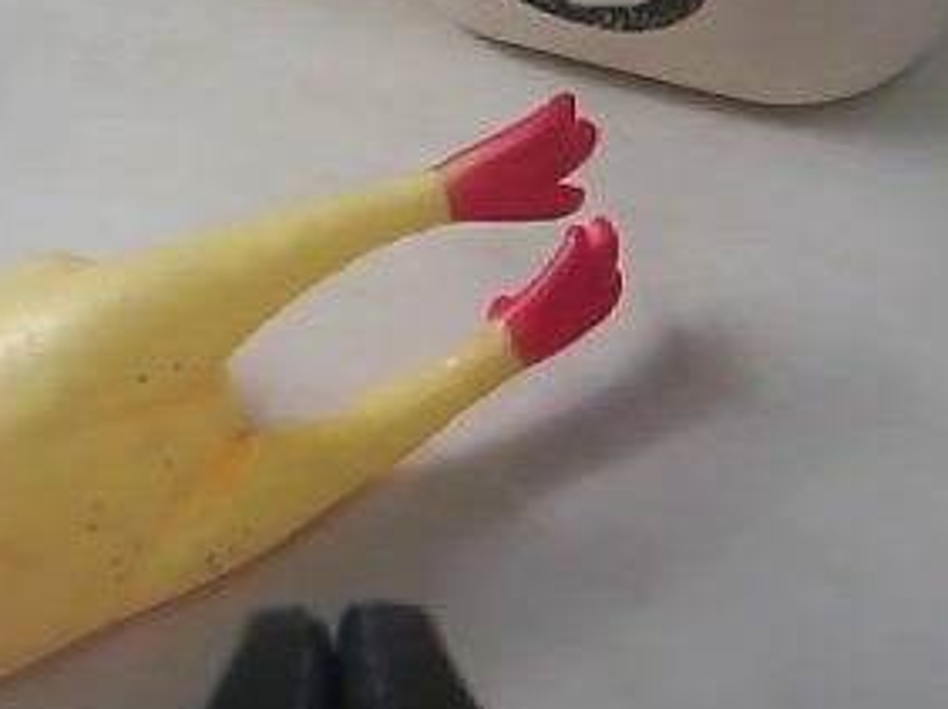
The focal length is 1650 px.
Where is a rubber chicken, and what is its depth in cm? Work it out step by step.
Position in the image: (45, 472)
Edges: (65, 256), (233, 570)
Apparent size = sqrt((233 - 65)^2 + (570 - 256)^2) = 356 px
Actual size: about 8.2 cm
Depth = focal length * actual size / apparent size = 1650 * 8.2 / 356 = 38.0 cm
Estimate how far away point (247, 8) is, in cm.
49.3
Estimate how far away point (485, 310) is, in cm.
42.2
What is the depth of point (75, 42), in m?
0.496
